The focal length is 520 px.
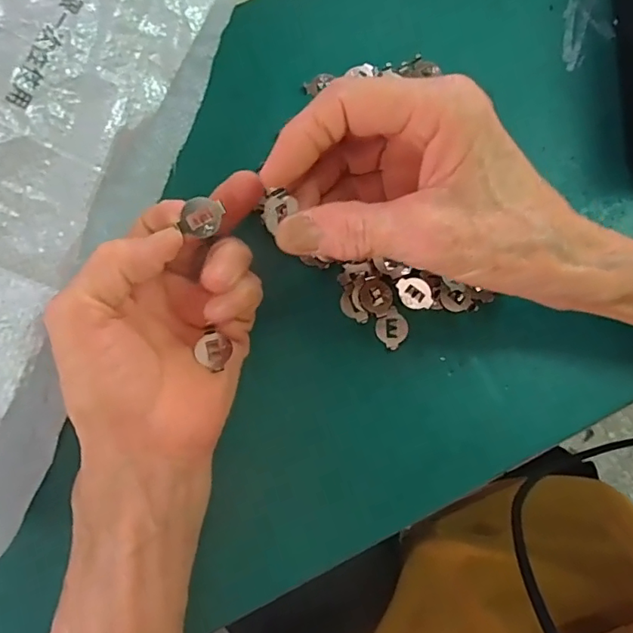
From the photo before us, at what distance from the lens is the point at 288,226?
0.643 ft

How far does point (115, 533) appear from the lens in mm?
211

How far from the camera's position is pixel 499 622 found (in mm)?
324

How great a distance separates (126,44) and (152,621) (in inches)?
9.62

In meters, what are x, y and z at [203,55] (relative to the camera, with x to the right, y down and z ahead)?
(-0.063, -0.148, 0.281)

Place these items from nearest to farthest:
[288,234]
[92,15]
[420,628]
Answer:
[288,234]
[92,15]
[420,628]

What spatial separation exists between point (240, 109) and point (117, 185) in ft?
0.272

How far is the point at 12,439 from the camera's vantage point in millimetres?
256

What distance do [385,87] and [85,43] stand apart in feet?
0.453

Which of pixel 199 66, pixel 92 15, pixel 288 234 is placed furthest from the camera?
pixel 199 66

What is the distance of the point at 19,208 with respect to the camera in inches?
8.68

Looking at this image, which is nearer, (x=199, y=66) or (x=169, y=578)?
(x=169, y=578)

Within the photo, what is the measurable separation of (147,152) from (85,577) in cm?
20.2

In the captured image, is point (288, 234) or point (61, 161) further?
point (61, 161)

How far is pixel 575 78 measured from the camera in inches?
11.26

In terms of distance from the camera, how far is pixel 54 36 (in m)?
0.214

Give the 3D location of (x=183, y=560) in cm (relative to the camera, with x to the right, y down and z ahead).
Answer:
(-5.6, 10.0, 23.1)

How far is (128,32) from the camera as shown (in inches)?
8.91

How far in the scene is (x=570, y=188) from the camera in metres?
0.283

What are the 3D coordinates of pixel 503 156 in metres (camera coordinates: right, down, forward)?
(0.067, -0.058, 0.180)

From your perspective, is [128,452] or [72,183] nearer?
[128,452]

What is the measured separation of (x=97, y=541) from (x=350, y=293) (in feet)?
0.507

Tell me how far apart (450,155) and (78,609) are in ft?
0.729
